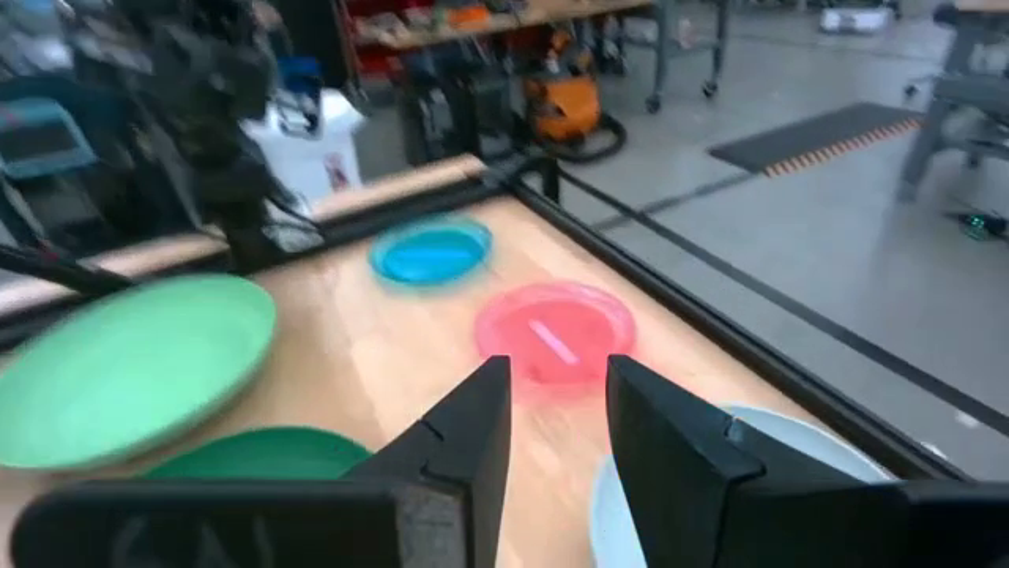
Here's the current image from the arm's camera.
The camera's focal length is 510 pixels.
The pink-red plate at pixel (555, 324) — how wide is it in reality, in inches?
5.9 in

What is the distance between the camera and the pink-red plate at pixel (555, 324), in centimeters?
51.0 cm

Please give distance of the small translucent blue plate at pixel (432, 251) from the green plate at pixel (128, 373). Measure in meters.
0.339 m

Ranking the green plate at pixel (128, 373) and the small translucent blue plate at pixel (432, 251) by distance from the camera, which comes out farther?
the small translucent blue plate

